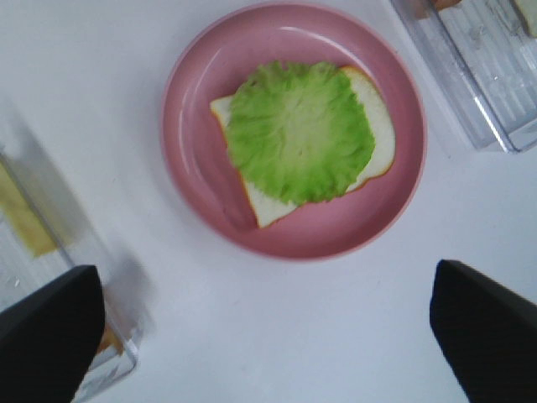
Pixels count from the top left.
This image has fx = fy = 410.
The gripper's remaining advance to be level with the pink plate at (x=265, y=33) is 0.25 metres.
